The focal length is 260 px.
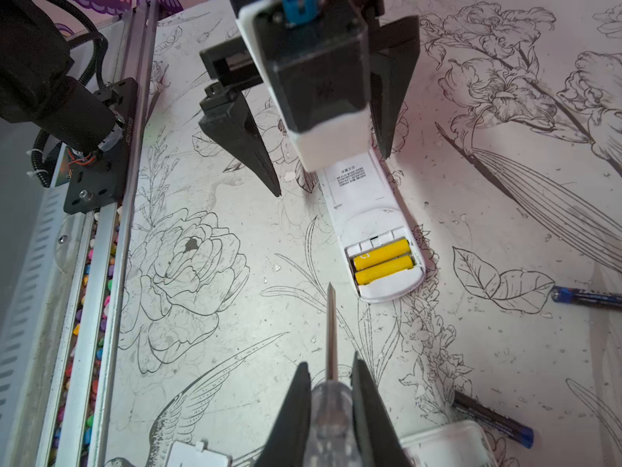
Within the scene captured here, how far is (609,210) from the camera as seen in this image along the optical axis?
174mm

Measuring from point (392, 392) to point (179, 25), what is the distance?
22.36 inches

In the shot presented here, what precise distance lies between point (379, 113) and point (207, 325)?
20.9cm

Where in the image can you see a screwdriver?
(330, 323)

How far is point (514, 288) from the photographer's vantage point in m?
0.174

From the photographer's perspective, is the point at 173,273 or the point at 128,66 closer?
the point at 173,273

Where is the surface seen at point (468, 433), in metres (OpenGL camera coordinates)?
(0.096, -0.113, -0.155)

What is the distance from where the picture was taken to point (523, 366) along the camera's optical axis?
0.158 metres

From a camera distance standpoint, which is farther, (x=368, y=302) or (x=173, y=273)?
(x=173, y=273)

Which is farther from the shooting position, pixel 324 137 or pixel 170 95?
pixel 170 95

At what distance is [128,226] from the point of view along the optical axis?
300mm

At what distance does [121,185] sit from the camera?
1.044 feet

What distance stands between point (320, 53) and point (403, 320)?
16.7 centimetres

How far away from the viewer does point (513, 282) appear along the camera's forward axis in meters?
0.176

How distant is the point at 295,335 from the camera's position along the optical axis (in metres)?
0.206

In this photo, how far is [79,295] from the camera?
11.17 inches

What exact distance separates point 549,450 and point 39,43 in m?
0.488

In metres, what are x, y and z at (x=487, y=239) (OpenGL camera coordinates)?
(0.135, -0.004, -0.191)
